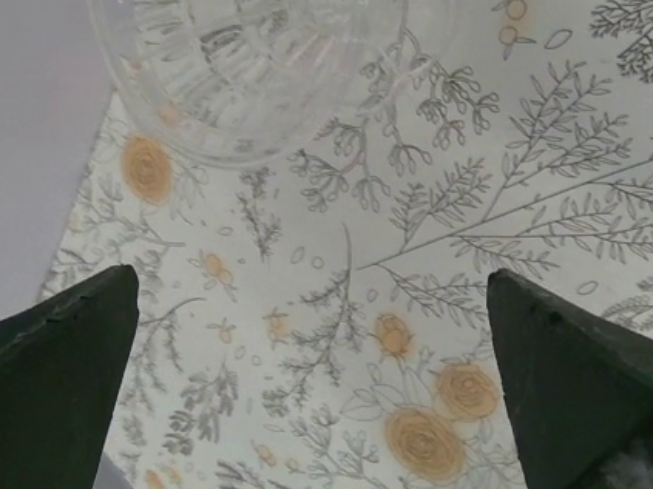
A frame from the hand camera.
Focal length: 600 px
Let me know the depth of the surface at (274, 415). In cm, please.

34.0 cm.

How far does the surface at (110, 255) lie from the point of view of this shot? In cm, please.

37.3 cm.

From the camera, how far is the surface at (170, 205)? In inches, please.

12.9 in.

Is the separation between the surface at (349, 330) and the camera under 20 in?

Yes.

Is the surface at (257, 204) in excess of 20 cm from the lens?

Yes.

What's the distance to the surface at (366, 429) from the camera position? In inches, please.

12.0 in.

